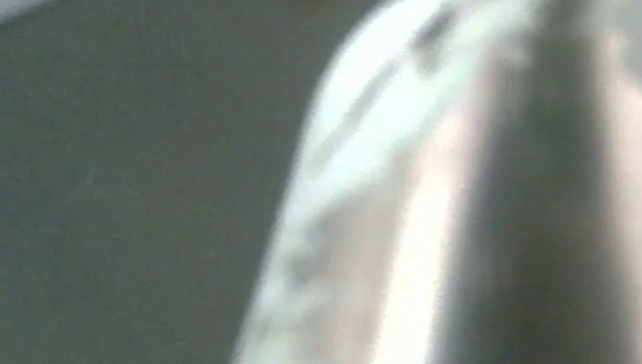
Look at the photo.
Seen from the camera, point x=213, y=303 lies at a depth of 0.386 m.
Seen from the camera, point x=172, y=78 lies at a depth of 0.488 m.
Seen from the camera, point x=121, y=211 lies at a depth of 0.430 m.
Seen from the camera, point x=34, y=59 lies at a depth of 0.515 m.
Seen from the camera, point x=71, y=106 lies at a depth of 0.484 m.
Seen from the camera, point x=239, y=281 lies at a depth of 0.392 m.
